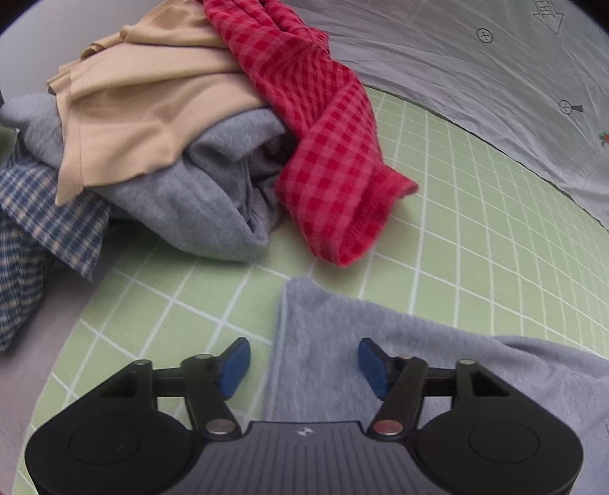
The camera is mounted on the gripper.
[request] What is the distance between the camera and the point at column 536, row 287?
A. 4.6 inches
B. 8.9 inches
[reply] B. 8.9 inches
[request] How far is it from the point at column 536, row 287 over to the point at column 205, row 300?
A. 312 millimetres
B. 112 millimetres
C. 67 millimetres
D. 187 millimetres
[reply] A. 312 millimetres
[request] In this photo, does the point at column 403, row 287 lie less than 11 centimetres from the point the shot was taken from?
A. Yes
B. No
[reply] B. No
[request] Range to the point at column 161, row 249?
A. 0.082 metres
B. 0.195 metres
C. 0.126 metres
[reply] B. 0.195 metres
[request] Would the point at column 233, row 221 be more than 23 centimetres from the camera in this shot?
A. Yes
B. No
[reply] B. No
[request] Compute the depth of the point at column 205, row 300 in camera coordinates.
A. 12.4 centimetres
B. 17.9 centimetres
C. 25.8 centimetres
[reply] B. 17.9 centimetres
